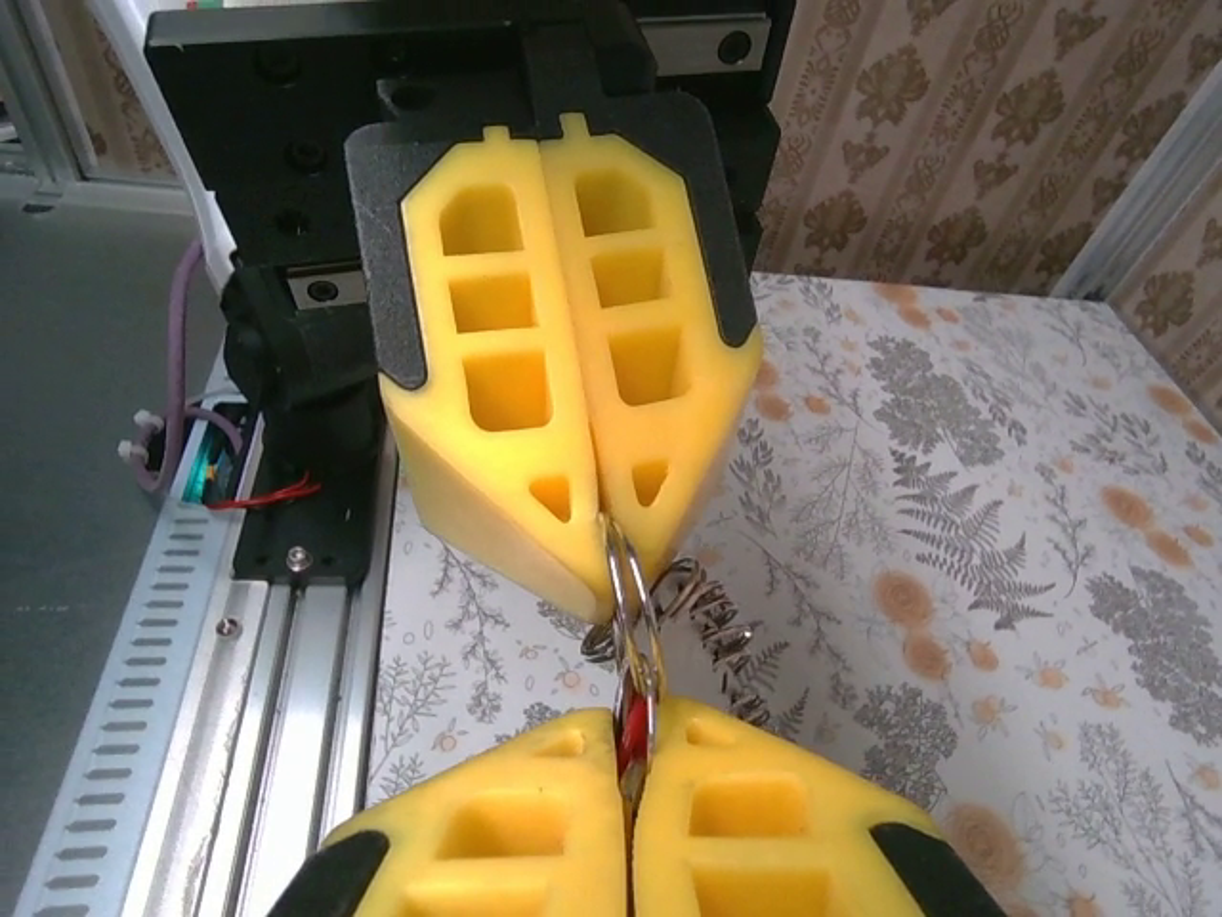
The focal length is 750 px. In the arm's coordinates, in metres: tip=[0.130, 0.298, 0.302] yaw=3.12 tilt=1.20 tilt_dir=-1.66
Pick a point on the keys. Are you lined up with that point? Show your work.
Keys: pixel (627, 728)
Spot straight below the gripper: (626, 742)
Error right in the picture ≈ -0.002 m
Error up in the picture ≈ -0.004 m
Picture right, in the arm's axes = (cos(yaw), sin(yaw)) = (cos(3.12), sin(3.12)) = (-1.000, 0.022)
Picture up, in the arm's axes = (-sin(yaw), cos(yaw)) = (-0.022, -1.000)
Move = error right · picture right + error up · picture up = -0.002 · (-1.000, 0.022) + (-0.004) · (-0.022, -1.000) = (0.002, 0.004) m
Target = tip + move = (0.130, 0.298) + (0.002, 0.004) = (0.132, 0.302) m
Distance to move = √(0.002² + 0.004²) = 0.004 m
Lined up (within 0.02 m)? 0.004 < 0.02, so yes
